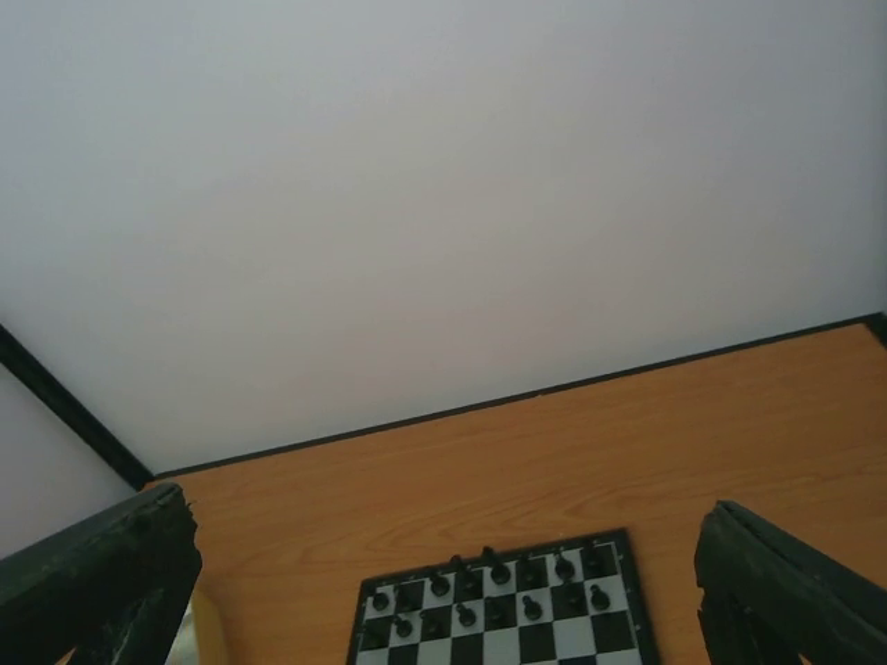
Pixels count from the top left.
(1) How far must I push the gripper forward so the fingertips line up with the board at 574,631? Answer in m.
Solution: 0.212 m more.
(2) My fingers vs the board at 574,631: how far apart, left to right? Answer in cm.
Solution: Best guess: 10.5 cm right.
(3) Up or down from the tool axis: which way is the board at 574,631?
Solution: Go down.
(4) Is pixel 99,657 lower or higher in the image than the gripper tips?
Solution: Pixel 99,657 is lower in the image.
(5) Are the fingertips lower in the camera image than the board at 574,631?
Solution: No.
